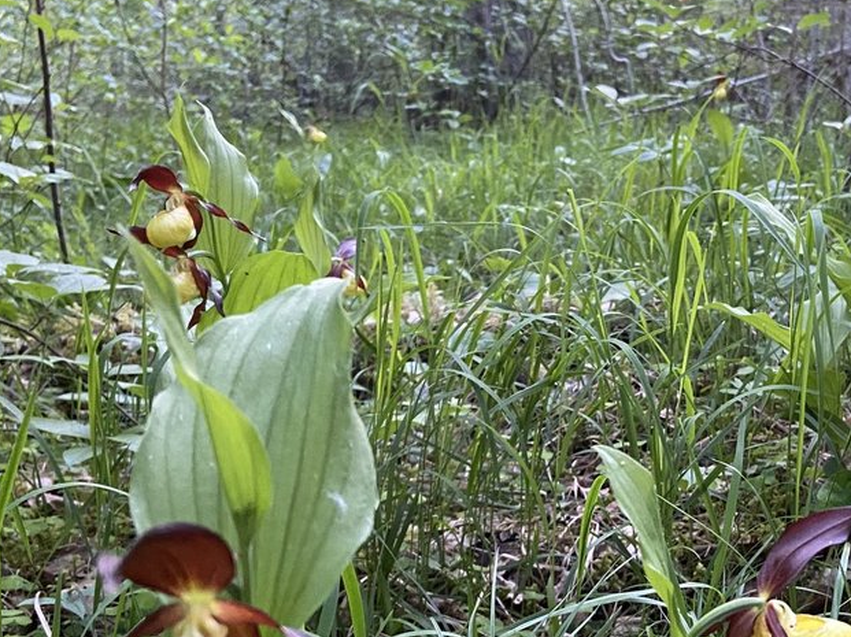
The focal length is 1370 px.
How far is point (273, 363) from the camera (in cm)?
30.8
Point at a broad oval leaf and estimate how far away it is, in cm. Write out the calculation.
Position in the image: (295, 444)
Endpoints: (269, 611), (282, 292)
Size in pixels = √((282 − 269)² + (611 − 292)²) = 319 px
Actual size ≈ 7.1 cm
Depth = focal length × actual size ÷ size in pixels = 1370 × 7.1 ÷ 319 = 30.5 cm
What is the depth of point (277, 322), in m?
0.312
